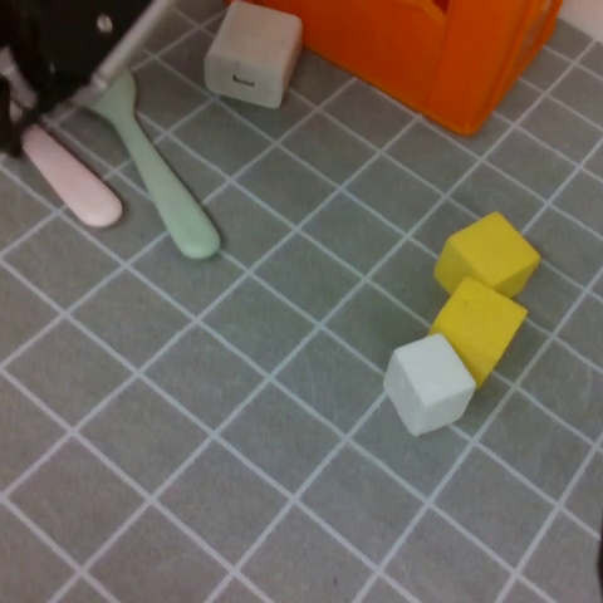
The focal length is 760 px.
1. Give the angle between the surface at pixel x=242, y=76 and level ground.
82°
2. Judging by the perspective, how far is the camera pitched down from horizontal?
59°
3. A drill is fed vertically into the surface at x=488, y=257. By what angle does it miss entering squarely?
1°
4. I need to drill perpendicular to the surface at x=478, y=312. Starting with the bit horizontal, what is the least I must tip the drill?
90°
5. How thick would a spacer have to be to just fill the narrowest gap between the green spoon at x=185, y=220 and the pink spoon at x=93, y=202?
1.7 cm
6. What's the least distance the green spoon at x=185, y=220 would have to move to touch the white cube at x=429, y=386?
11.6 cm
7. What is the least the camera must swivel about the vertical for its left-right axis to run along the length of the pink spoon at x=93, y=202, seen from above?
46°
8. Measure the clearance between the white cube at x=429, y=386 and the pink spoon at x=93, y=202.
16.6 cm
